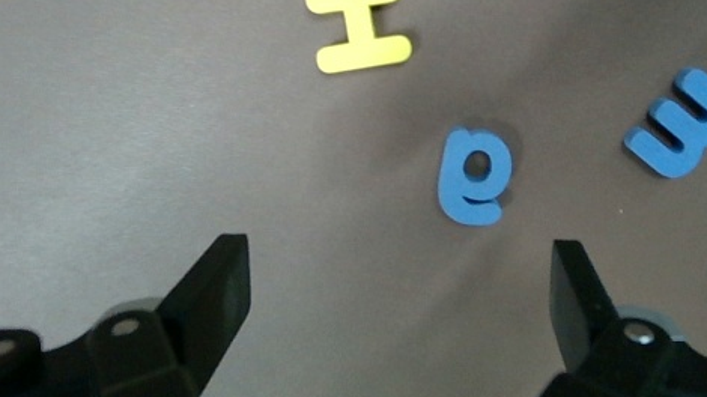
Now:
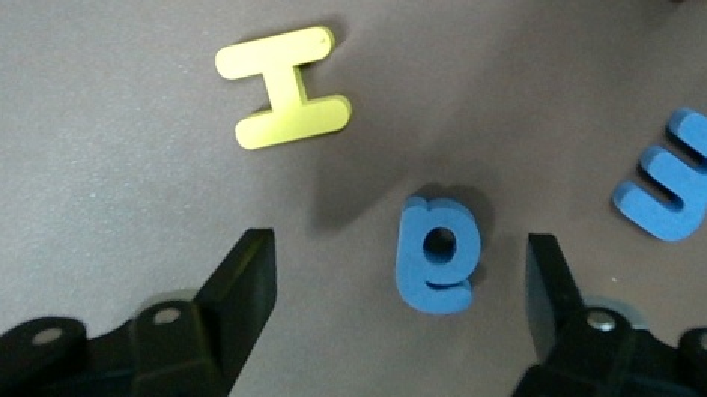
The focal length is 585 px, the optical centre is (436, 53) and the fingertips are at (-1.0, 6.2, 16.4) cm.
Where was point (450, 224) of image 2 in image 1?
[487, 149]
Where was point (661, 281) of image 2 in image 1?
[661, 215]
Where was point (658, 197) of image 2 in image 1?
[662, 140]
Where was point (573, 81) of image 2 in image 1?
[597, 38]
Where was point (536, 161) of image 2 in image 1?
[561, 103]
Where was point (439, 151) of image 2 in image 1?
[482, 87]
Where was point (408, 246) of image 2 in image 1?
[450, 164]
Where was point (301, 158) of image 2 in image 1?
[368, 83]
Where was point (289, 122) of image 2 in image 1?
[361, 53]
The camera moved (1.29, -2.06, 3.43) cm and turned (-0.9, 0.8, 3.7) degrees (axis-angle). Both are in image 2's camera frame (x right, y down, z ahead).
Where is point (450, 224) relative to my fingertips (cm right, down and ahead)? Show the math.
Same point in image 1: (487, 149)
Lens distortion: small
Without the rotation = (487, 149) rotated by (0.9, -0.8, -3.7) degrees = (484, 136)
Shift in y = 136 - 224 = -88 px
Pixels from centre = 136 - 53 = 83 px
Depth = (focal length * move down - pixels from centre * move ahead) / shift = (585 * (-2.06) - 83 * 3.43) / (-88) = (-1205.1 - 284.69) / (-88) = -1489.79 / (-88) = 16.9 cm
Right of the camera = (x - centre x) * depth / focal length = (450 - 436) * 16.9 / 585 = 0.4 cm
Down from the camera = (y - centre y) * depth / focal length = (224 - 53) * 16.9 / 585 = 4.9 cm
From the fingertips = (right, down, depth) - fingertips = (0.4, 4.9, 16.9) - (-1.0, 6.2, 16.4) = (1.4, -1.3, 0.5) cm
Between the fingers? maybe
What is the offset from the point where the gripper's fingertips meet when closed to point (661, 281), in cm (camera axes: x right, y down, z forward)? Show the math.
Same point in image 1: (661, 215)
Lens distortion: small
Without the rotation = (661, 215) rotated by (0.9, -0.8, -3.7) degrees = (660, 190)
Shift in y = 190 - 281 = -91 px
Pixels from centre = 190 - 53 = 137 px
Depth = (focal length * move down - pixels from centre * move ahead) / shift = (585 * (-2.06) - 137 * 3.43) / (-91) = (-1205.1 - 469.91) / (-91) = -1675.01 / (-91) = 18.4 cm
Right of the camera = (x - centre x) * depth / focal length = (661 - 436) * 18.4 / 585 = 7.1 cm
Down from the camera = (y - centre y) * depth / focal length = (281 - 53) * 18.4 / 585 = 7.2 cm
From the fingertips = (right, down, depth) - fingertips = (7.1, 7.2, 18.4) - (-1.0, 6.2, 16.4) = (8.1, 1.0, 2.0) cm
Between the fingers? no
